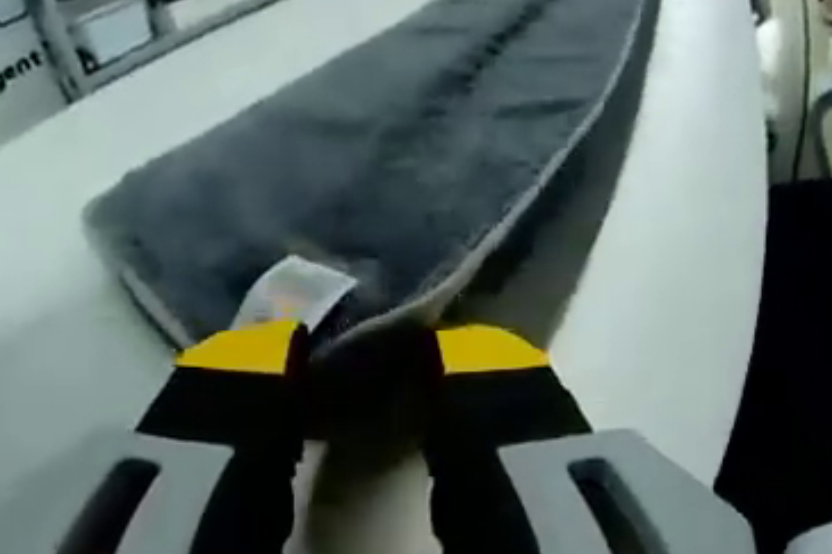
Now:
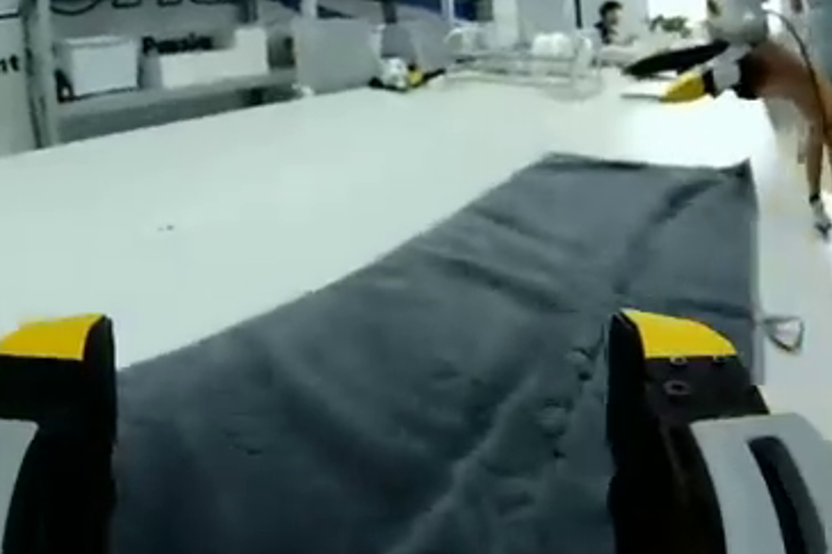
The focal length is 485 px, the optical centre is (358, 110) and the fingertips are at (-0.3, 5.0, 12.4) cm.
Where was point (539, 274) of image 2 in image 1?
[478, 20]
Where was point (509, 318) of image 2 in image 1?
[451, 46]
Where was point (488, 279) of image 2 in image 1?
[440, 31]
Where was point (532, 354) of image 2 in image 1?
[465, 58]
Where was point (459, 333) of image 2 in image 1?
[413, 61]
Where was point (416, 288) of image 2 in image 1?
[385, 48]
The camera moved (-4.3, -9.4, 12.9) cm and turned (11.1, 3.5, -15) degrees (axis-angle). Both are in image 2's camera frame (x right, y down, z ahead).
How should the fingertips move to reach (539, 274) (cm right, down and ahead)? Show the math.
Same point in image 1: (478, 20)
Lens distortion: too large to triangulate
Depth by eye ~ 33.7 cm
Right of the camera ~ 13.8 cm
Down from the camera ~ 12.5 cm
Offset = (right, down, depth) - fingertips = (13.8, 12.5, 33.7) - (-0.3, 5.0, 12.4) = (14.1, 7.5, 21.3) cm
Between the fingers? no
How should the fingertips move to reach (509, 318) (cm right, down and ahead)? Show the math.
Same point in image 1: (451, 46)
Lens distortion: too large to triangulate
Depth by eye ~ 28.8 cm
Right of the camera ~ 9.9 cm
Down from the camera ~ 13.7 cm
Offset = (right, down, depth) - fingertips = (9.9, 13.7, 28.8) - (-0.3, 5.0, 12.4) = (10.2, 8.7, 16.4) cm
Between the fingers? no
